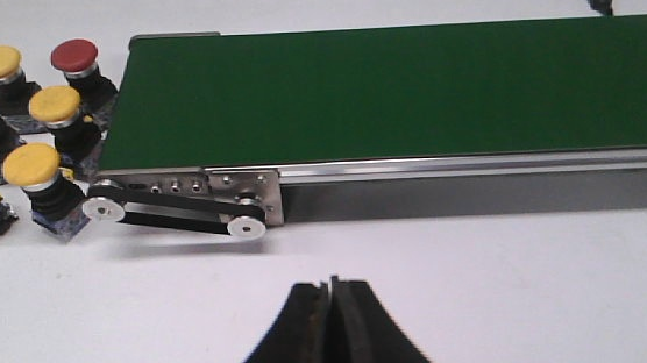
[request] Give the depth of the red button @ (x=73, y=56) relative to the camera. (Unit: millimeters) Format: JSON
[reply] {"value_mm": 476}
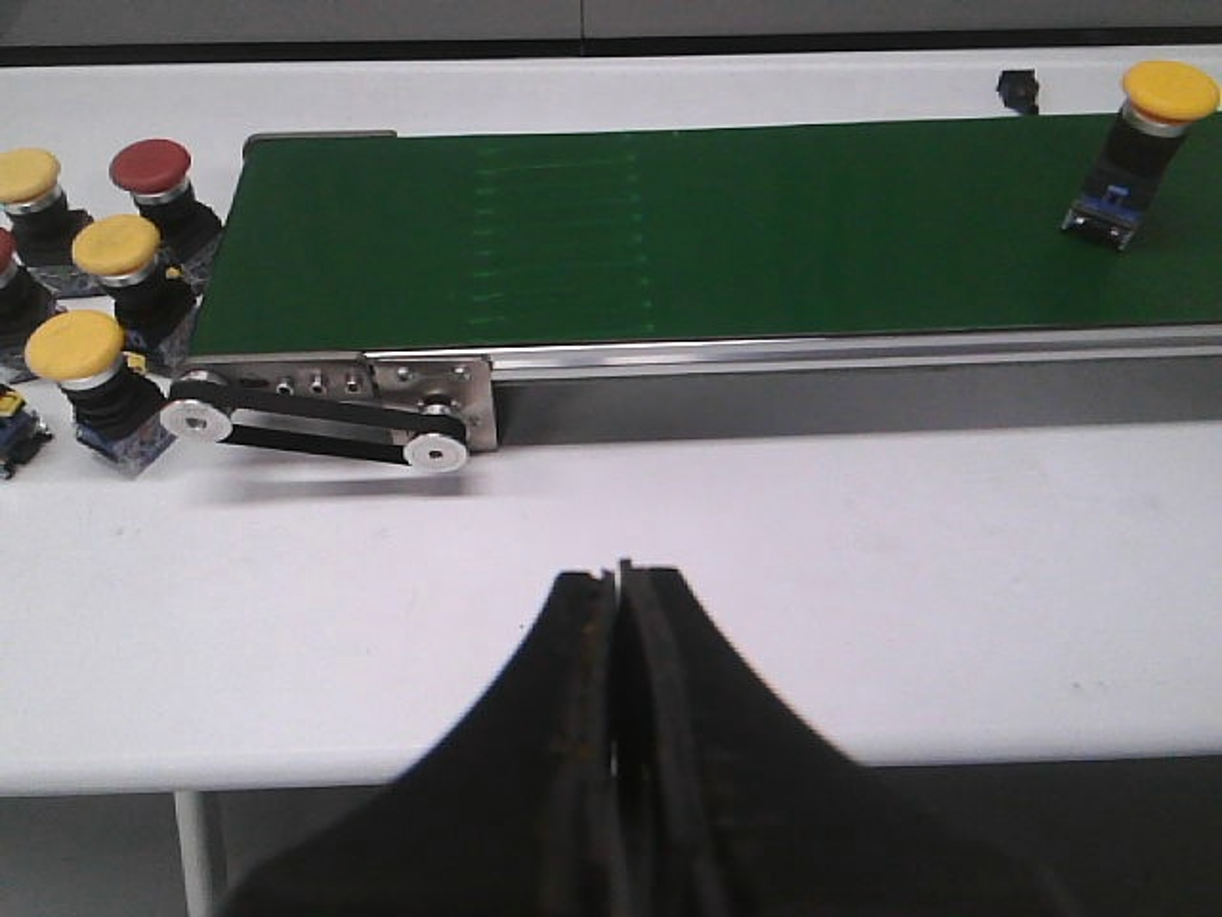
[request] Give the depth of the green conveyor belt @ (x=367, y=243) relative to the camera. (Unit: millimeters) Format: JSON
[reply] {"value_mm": 440}
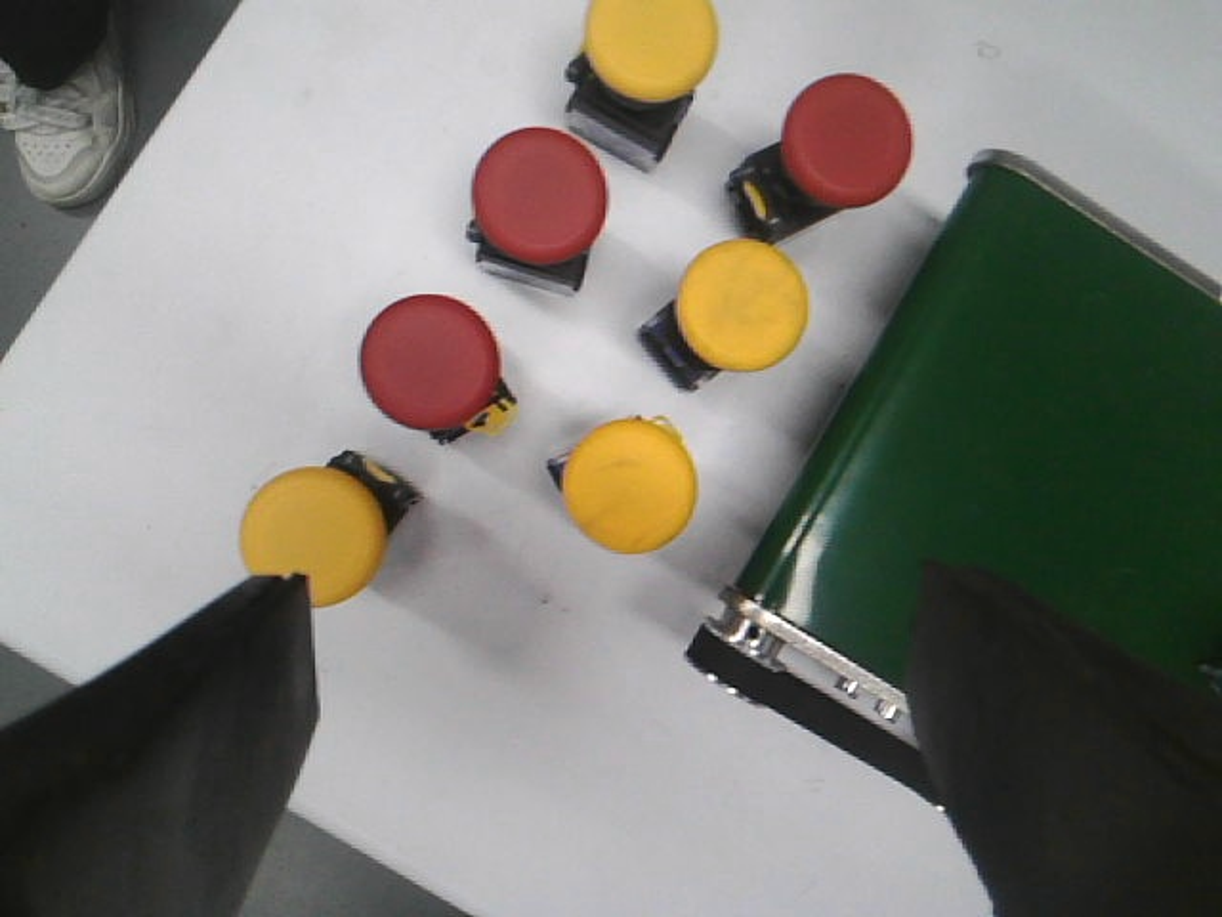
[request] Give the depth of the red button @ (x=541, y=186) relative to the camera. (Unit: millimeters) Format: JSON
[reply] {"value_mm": 259}
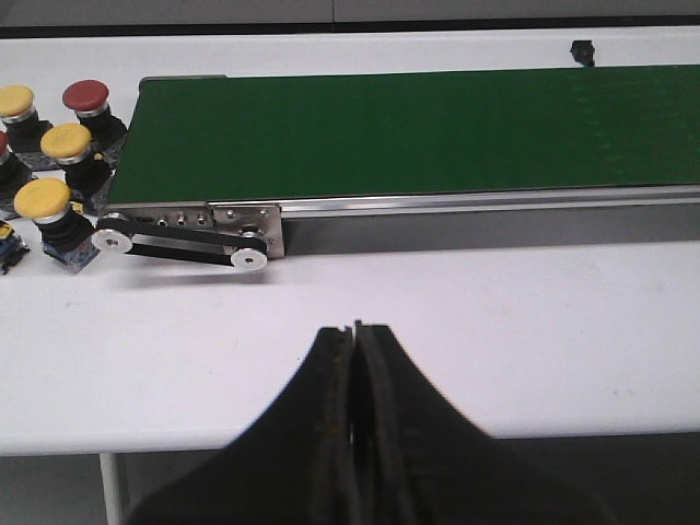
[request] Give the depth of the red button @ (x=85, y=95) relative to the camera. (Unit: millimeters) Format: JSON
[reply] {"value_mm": 466}
